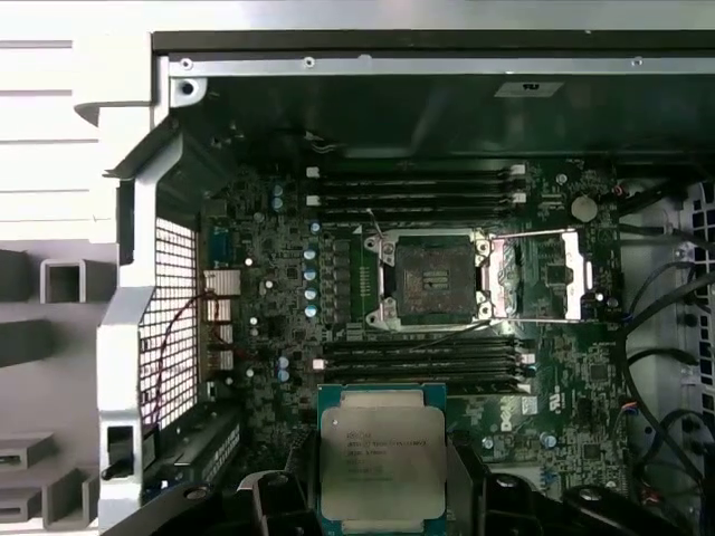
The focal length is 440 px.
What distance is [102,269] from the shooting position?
0.318 meters

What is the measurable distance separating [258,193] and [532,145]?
0.658ft

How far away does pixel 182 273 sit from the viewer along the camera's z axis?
10.36 inches

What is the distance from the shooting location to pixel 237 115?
24.1cm

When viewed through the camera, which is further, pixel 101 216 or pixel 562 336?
pixel 562 336

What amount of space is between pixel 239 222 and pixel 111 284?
10.7cm

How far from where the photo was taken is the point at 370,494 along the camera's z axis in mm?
151

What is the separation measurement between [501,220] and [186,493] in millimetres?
287

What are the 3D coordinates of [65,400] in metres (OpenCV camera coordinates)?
(-0.219, 0.095, 0.330)

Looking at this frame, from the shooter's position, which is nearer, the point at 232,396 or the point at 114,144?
the point at 114,144

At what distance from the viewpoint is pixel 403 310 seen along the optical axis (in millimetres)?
324

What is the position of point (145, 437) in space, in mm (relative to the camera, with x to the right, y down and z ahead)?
(-85, 66, 178)

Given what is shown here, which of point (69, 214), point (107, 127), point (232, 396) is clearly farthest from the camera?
point (69, 214)

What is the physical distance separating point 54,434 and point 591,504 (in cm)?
36.8

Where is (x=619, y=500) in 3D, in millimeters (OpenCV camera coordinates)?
(62, 54, 103)

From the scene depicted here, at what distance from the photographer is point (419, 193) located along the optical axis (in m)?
0.330

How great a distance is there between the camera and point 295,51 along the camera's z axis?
0.179 meters

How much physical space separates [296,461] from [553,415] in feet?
0.861

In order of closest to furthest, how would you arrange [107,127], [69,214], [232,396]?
1. [107,127]
2. [232,396]
3. [69,214]

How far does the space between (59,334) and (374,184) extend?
264 millimetres

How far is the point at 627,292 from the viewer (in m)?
0.347

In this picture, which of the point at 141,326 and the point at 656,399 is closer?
the point at 141,326

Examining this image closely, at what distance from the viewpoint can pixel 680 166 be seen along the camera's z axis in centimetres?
35.2
